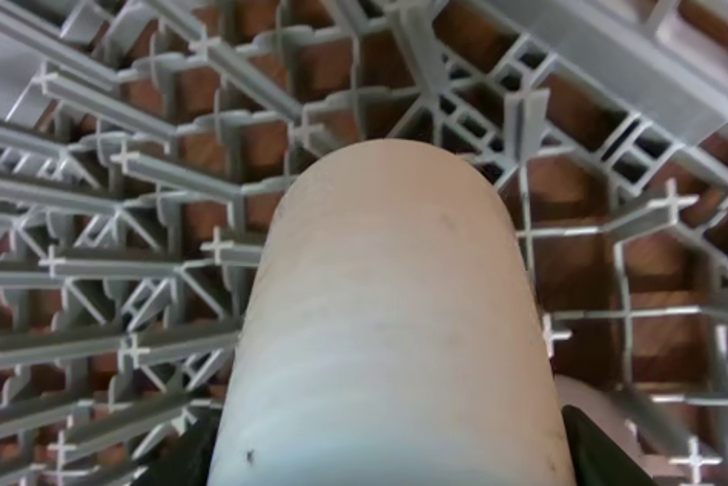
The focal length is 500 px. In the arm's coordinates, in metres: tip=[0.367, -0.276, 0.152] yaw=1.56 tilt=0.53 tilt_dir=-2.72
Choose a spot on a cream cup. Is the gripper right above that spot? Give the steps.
Cream cup: pixel (390, 339)
Going straight down, the gripper lands at: (376, 457)
Offset right in the picture: about 0.007 m
Offset up in the picture: about 0.024 m
Picture right, in the arm's axes = (cos(yaw), sin(yaw)) = (cos(1.56), sin(1.56)) = (0.011, 1.000)
Picture up, in the arm's axes = (-sin(yaw), cos(yaw)) = (-1.000, 0.011)
Move = offset right * picture right + offset up * picture up = 0.007 * (0.011, 1.000) + 0.024 * (-1.000, 0.011) = (-0.024, 0.007) m
Goal = tip + move = (0.367, -0.276) + (-0.024, 0.007) = (0.343, -0.269) m
Distance to move = sqrt((-0.024)^2 + 0.007^2) = 0.025 m
Lined up (within 0.02 m)? 0.025 >= 0.02, so no
